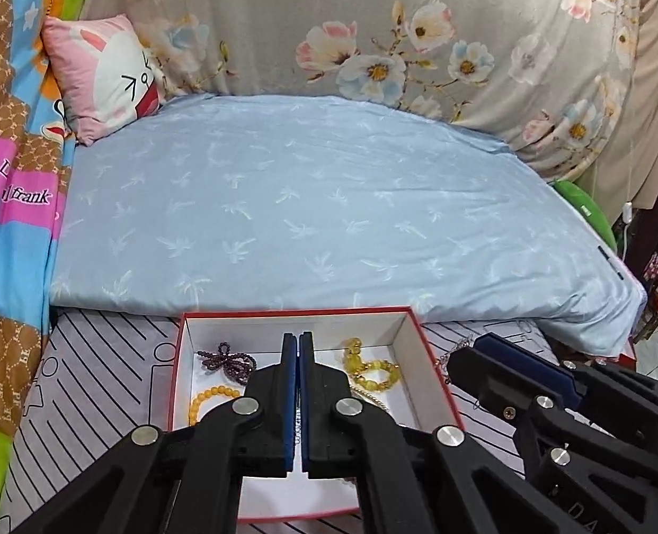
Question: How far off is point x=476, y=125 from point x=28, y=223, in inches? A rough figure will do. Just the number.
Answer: 49

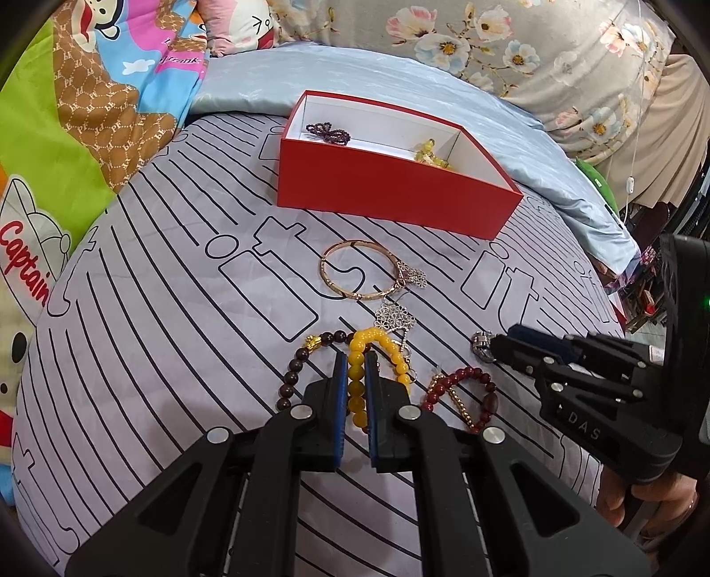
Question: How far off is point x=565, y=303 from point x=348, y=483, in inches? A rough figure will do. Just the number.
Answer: 11

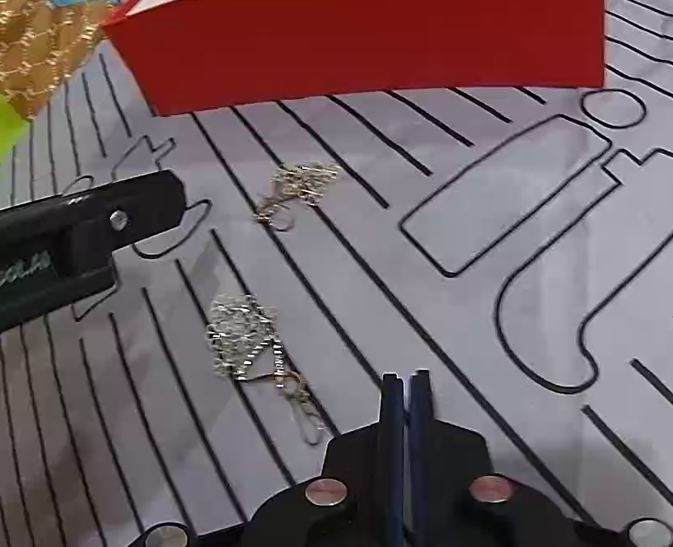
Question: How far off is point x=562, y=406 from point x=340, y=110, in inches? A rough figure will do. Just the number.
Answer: 6

